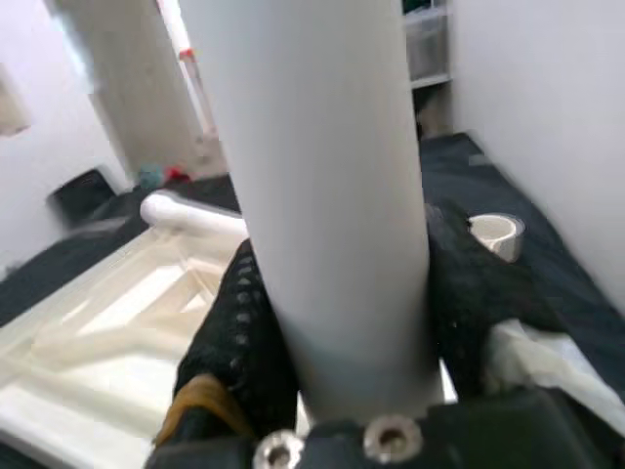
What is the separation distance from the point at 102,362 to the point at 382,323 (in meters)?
0.269

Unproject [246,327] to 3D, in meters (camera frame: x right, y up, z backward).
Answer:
(-0.011, -0.016, -0.063)

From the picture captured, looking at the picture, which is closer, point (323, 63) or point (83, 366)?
point (323, 63)

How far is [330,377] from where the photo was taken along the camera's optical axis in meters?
0.069

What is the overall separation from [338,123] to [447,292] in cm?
3.2

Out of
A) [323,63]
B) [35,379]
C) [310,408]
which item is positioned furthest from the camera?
[35,379]

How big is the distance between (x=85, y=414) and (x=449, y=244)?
24.5cm

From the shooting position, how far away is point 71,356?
0.275 metres

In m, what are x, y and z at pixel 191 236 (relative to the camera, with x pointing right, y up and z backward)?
(-0.128, -0.007, -0.418)

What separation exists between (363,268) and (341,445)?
0.087ft

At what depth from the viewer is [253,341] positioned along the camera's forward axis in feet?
0.205

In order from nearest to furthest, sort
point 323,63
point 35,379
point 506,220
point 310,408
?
point 323,63, point 310,408, point 35,379, point 506,220

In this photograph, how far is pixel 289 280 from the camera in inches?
2.47

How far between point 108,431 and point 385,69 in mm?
245

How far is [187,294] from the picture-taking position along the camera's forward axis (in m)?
0.342

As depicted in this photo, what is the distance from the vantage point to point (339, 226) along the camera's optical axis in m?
0.059

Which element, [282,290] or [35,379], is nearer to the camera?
[282,290]

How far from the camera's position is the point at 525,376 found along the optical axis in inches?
2.62

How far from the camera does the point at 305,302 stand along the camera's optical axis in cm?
6.3

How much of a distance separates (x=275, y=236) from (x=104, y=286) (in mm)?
330

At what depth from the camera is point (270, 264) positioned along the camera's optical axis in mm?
64

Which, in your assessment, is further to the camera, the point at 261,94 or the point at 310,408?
the point at 310,408

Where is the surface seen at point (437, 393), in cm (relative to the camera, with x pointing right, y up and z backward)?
(2.5, -3.2, -7.9)
